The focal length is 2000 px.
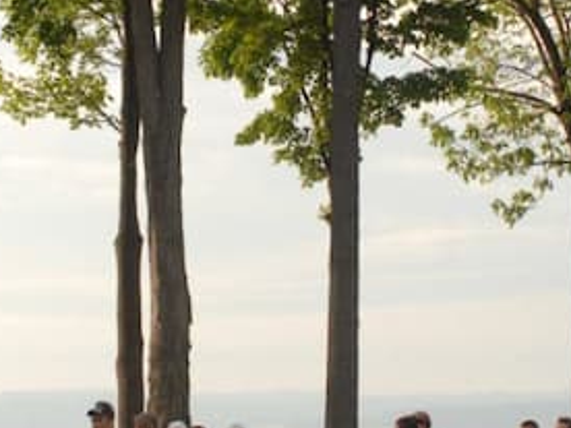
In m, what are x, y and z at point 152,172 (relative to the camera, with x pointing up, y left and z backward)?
(0.56, 1.81, -27.15)

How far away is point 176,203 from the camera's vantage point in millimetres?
27135

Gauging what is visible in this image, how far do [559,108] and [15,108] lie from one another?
10020 mm

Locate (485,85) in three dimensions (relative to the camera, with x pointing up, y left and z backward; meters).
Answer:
(2.42, -3.75, -38.07)

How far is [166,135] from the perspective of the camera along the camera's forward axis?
89.7 feet

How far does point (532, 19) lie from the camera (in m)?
36.6

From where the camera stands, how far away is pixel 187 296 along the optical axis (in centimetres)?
2708

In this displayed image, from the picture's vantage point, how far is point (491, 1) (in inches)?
1440

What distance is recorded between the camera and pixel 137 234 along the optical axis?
3217cm

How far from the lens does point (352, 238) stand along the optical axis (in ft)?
86.1

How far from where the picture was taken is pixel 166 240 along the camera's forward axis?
26919 millimetres

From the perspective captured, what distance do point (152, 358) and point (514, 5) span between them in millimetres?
13483

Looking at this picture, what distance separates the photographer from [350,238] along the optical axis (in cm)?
2621

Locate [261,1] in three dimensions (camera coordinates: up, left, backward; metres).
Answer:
(3.38, 0.38, -31.84)

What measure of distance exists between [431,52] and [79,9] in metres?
7.09

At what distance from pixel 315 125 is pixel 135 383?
5.15 meters
